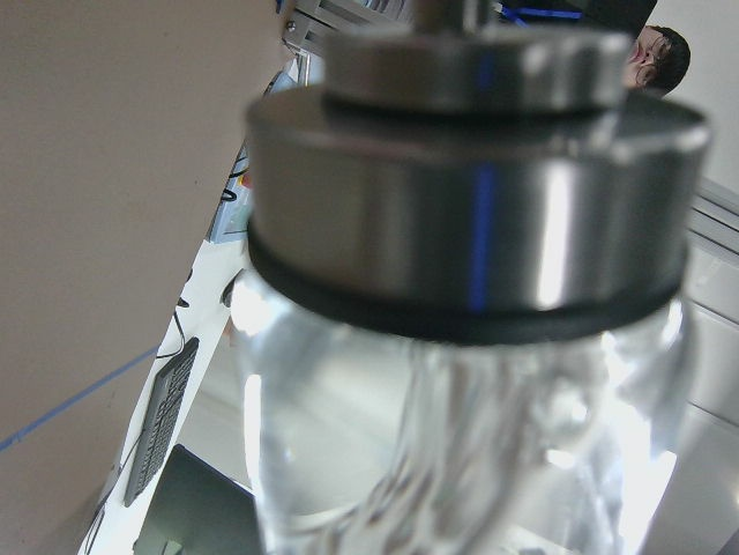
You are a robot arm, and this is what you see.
If you measured straight from the point at <35, 118> to the point at <131, 357> with a ruler, what would you get? Tell me briefly.

~0.345 m

If you measured straight from the point at <122, 20> to the point at <75, 382> with a ruler, what would you get? Tell me briefly.

~0.314 m

If you measured straight from the point at <198, 191> to the point at <9, 371> with a ruler, what would you get? Tell me briefly.

~0.230 m

Camera distance of the point at <75, 382>? Answer in a sentence.

It's roughly 0.470 m from the lens.

Who is nearer to the camera, the point at <122, 20> or the point at <131, 357>? Answer in a sentence.

It's the point at <122, 20>.

Check: the point at <198, 191> nearer than 0.7 m to camera? (Y/N)

Y.

How far does the camera sit from the point at <35, 118>? Tell me briefly.

Estimated at 0.278 m.

Would the point at <226, 517> be farther from the viewpoint than the point at <9, 371>? (Y/N)

Y.

